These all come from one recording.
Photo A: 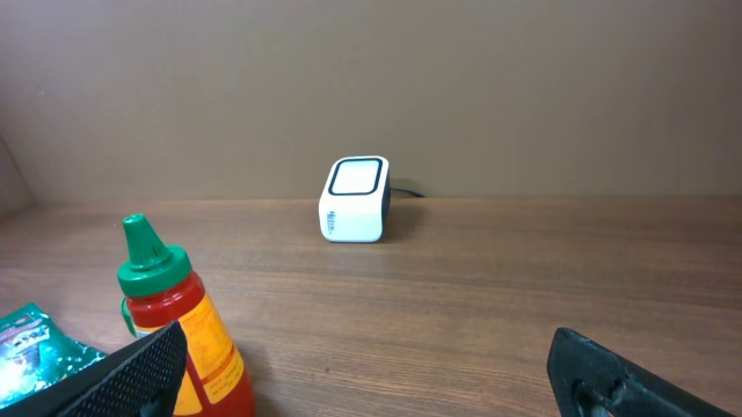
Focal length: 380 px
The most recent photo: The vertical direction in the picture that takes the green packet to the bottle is up.
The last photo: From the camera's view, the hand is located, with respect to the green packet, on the right.
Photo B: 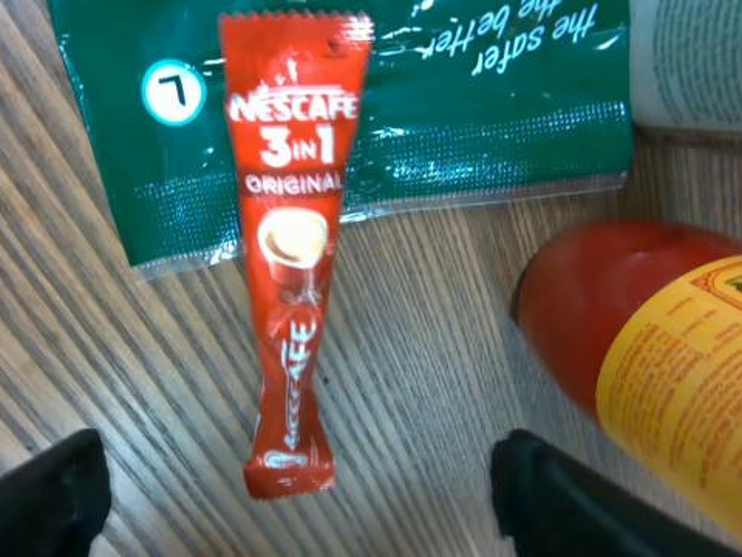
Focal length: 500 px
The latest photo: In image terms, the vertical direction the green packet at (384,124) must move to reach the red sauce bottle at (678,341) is down.
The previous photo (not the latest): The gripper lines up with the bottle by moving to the left.
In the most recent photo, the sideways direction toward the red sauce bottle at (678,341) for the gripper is right.
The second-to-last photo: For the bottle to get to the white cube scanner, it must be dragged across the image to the right.
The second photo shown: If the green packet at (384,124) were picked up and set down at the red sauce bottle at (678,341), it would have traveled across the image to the right.
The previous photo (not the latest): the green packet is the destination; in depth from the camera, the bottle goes farther
